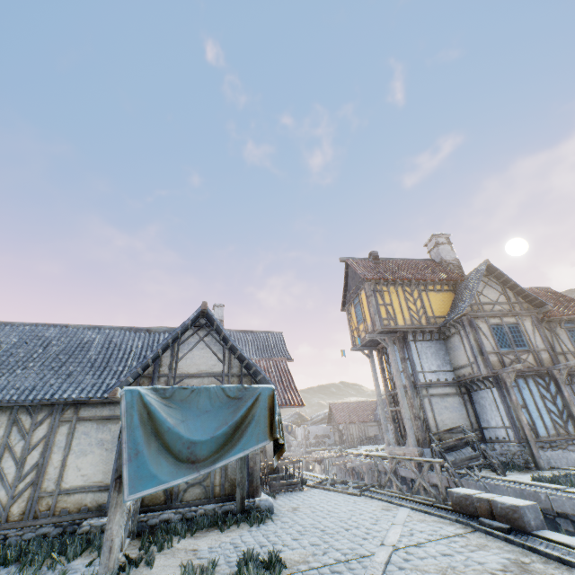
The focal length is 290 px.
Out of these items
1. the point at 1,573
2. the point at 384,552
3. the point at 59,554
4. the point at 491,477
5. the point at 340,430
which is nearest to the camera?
the point at 384,552

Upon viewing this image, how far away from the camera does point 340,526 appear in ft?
22.6

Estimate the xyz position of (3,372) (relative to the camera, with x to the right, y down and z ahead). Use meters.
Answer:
(-8.62, 2.57, 8.72)

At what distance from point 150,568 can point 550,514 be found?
1073 centimetres

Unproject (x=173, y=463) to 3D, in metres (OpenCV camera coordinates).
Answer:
(-2.16, 3.34, 5.46)

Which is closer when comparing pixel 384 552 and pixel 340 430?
pixel 384 552

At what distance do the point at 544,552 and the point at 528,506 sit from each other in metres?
0.90

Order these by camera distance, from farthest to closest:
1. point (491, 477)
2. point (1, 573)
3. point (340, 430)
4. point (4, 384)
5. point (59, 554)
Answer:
1. point (340, 430)
2. point (491, 477)
3. point (4, 384)
4. point (59, 554)
5. point (1, 573)

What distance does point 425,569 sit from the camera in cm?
457

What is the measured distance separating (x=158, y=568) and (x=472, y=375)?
15.1 metres

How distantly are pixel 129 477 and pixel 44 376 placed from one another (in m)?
6.11

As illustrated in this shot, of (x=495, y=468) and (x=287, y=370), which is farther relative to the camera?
(x=287, y=370)

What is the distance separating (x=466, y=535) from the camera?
5770 mm

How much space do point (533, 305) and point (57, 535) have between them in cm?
2171

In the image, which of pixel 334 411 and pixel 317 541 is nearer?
pixel 317 541

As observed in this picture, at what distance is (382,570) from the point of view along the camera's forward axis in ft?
15.1

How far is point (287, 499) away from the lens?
1005cm

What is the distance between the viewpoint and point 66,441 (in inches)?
323

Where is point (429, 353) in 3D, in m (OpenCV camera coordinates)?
(8.17, 3.79, 16.50)

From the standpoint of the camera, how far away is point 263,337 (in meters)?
23.8

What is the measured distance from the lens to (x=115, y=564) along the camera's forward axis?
483 cm

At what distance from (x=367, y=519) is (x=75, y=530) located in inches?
294

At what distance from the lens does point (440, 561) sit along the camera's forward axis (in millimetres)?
4797
